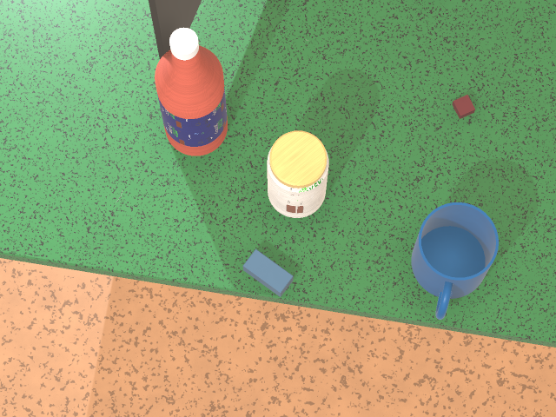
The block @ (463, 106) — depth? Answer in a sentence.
It's 208 cm away.
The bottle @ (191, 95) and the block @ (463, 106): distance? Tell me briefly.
Estimated: 38 cm.
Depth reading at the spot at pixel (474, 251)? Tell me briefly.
Depth: 205 cm.
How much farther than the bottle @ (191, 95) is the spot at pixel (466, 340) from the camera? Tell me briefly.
Estimated 90 cm.
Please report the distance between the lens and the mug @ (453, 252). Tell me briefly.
About 205 cm from the camera.
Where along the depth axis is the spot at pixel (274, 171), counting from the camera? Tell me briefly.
Maybe 193 cm.
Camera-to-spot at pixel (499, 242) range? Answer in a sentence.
The depth is 206 cm.
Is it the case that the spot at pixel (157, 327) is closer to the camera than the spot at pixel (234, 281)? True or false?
False.
